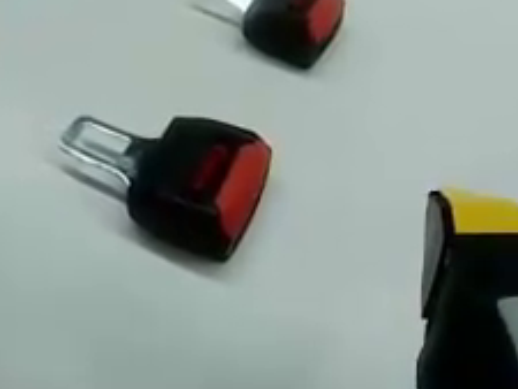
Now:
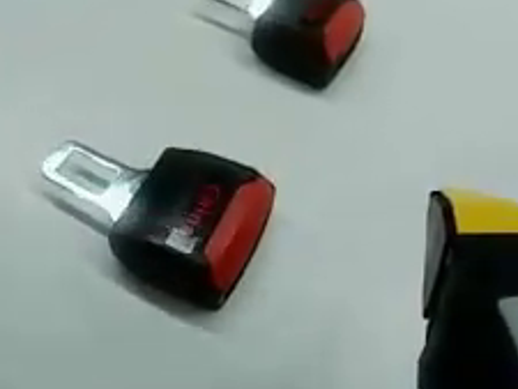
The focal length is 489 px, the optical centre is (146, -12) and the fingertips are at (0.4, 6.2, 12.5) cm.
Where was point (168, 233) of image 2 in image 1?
[180, 190]
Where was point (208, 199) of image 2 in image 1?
[215, 157]
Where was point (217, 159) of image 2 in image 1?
[221, 125]
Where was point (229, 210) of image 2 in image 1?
[234, 168]
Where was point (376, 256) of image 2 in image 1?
[365, 213]
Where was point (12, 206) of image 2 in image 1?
[29, 177]
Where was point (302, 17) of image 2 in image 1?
[289, 4]
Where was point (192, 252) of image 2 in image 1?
[203, 204]
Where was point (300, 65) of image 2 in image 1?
[287, 47]
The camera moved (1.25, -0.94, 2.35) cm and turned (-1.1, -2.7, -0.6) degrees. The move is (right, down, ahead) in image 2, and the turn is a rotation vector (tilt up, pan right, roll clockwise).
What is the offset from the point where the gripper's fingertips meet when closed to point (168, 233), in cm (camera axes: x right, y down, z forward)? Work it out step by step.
In image 1: (180, 190)
Lens distortion: too large to triangulate
Depth by eye: about 14.5 cm
Right of the camera: about 0.7 cm
Down from the camera: about 8.0 cm
Offset = (right, down, depth) - fingertips = (0.7, 8.0, 14.5) - (0.4, 6.2, 12.5) = (0.3, 1.8, 2.0) cm
Would the fingertips close on that exact spot? no
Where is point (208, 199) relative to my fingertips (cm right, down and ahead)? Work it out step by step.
In image 1: (215, 157)
Lens distortion: too large to triangulate
Depth by eye: about 15.3 cm
Right of the camera: about 2.1 cm
Down from the camera: about 7.1 cm
Offset = (right, down, depth) - fingertips = (2.1, 7.1, 15.3) - (0.4, 6.2, 12.5) = (1.7, 0.9, 2.8) cm
Would the fingertips close on that exact spot? no
